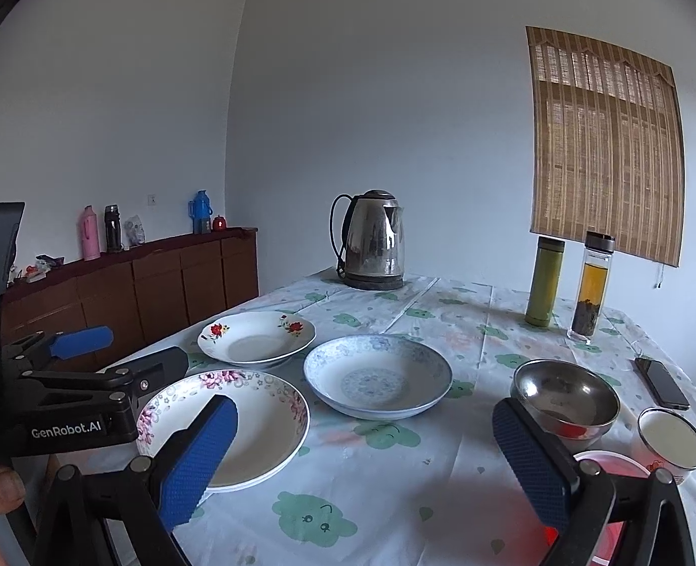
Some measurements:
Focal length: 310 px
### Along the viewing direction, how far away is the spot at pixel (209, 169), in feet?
8.2 ft

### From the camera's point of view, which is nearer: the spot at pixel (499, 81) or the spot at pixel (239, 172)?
The spot at pixel (499, 81)

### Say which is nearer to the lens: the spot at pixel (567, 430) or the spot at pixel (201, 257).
The spot at pixel (567, 430)

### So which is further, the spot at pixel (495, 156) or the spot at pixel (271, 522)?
The spot at pixel (495, 156)

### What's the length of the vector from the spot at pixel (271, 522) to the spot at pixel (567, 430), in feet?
0.8 ft

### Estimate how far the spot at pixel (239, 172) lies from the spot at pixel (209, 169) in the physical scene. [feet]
1.0 ft

